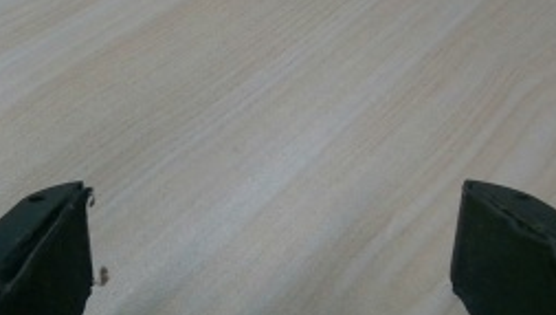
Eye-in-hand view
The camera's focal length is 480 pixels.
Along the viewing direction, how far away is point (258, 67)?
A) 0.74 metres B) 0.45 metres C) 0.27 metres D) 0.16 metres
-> D
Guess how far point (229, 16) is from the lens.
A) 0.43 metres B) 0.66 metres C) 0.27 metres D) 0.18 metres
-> D
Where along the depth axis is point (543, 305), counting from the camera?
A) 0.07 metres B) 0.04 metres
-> A
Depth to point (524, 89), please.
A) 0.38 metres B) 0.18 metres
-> B
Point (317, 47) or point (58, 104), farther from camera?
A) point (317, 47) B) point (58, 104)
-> A
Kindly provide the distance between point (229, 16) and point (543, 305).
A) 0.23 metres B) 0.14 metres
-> B
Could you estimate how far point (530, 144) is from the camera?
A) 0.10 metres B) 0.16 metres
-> B
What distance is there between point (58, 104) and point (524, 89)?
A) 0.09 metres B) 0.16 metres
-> B
